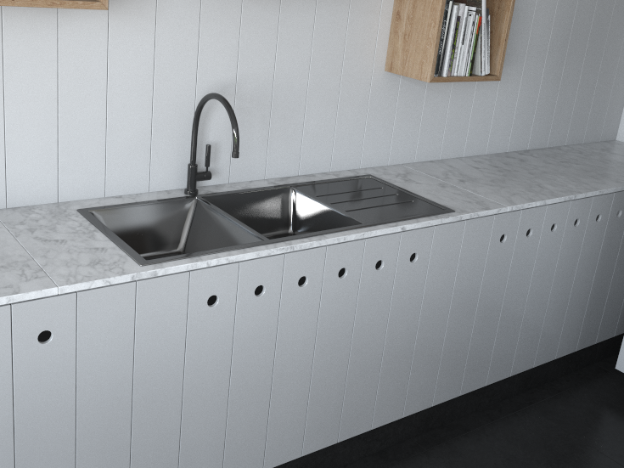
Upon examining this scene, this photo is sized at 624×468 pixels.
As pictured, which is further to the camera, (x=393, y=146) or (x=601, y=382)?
(x=601, y=382)

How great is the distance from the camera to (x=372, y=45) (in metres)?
2.82

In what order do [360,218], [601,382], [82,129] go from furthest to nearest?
1. [601,382]
2. [360,218]
3. [82,129]

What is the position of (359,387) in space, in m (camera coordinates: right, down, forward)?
(0.16, 0.52, 2.56)

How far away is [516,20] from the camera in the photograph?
129 inches

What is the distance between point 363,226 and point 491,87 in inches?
51.7

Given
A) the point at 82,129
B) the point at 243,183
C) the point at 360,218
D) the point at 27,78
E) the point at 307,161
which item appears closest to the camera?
the point at 27,78

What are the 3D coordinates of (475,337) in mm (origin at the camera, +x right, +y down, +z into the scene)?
(624, 393, 2884)

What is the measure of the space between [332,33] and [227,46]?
438 mm

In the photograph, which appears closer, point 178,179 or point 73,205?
point 73,205

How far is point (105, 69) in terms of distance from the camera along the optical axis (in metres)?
2.22

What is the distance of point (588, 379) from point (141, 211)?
86.9 inches

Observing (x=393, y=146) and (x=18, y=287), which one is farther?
(x=393, y=146)

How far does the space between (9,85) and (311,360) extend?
1210mm

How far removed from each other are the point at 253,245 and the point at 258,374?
41 centimetres

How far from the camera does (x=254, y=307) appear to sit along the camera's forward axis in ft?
7.04

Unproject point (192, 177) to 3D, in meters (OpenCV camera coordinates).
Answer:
(-0.40, -0.19, 2.46)

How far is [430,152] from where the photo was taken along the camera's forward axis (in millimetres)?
3226

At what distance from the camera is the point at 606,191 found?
10.2 feet

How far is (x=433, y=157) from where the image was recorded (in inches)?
128

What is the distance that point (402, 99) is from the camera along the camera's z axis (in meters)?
3.02

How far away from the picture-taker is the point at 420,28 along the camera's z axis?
2.72 meters

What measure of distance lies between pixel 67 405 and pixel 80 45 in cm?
102
